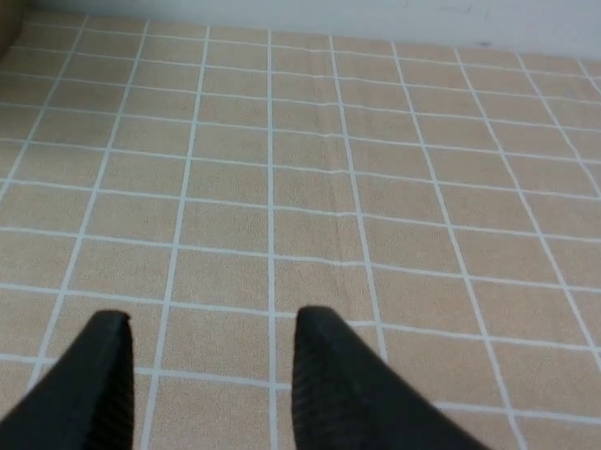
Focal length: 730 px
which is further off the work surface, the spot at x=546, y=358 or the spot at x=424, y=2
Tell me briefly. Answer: The one that's higher is the spot at x=424, y=2.
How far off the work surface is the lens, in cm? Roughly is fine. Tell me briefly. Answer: The lens's height over the work surface is 25 cm.
